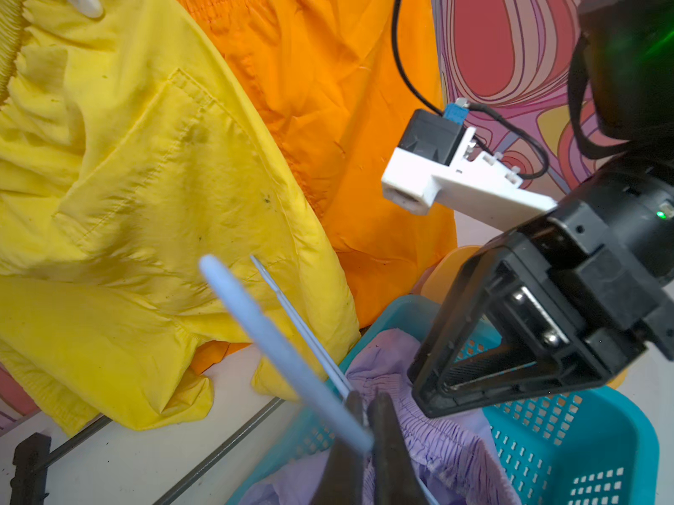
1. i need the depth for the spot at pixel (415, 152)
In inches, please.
Approximately 5.8in
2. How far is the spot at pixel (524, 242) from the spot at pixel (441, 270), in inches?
Approximately 13.7in
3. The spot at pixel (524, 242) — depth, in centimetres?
Approximately 11.5cm
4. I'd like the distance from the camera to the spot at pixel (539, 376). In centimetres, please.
Approximately 11.7cm
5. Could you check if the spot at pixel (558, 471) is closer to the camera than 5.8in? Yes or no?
No
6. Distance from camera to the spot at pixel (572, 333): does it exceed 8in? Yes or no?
No
